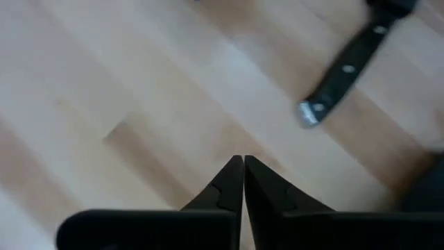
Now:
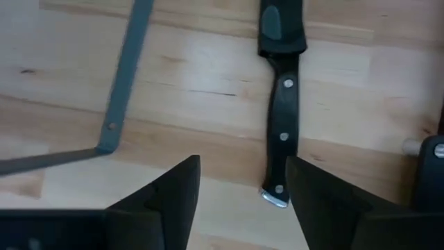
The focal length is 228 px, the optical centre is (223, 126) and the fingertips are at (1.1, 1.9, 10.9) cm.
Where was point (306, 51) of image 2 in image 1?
[405, 18]
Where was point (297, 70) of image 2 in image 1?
[389, 31]
